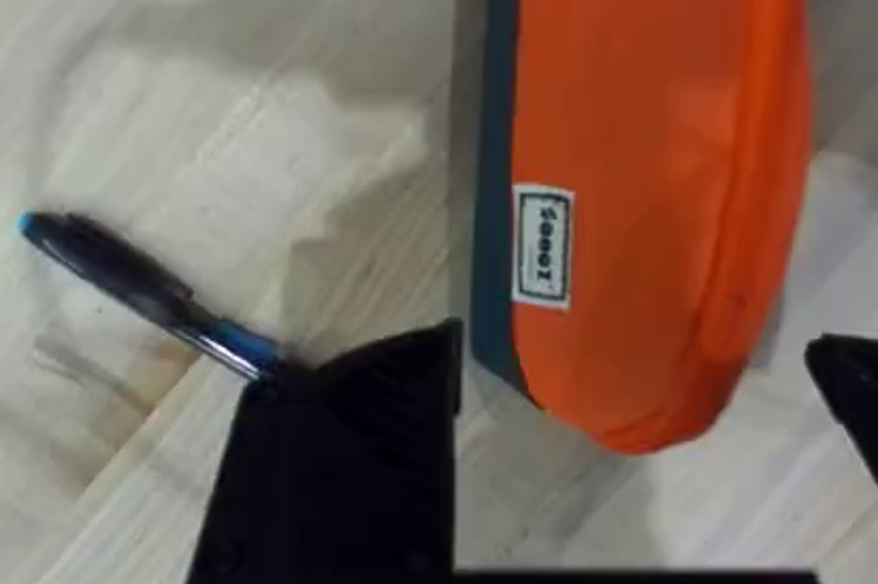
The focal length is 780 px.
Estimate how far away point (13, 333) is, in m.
0.263
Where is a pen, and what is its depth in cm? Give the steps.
Pixel: (69, 235)
Edge pixels: (32, 213), (272, 368)
Size in pixels = sqrt((272 - 32)^2 + (368 - 213)^2) = 286 px
Actual size: about 9.2 cm
Depth = focal length * actual size / size in pixels = 780 * 9.2 / 286 = 25.1 cm
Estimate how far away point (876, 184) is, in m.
0.296
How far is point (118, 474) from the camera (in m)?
0.278
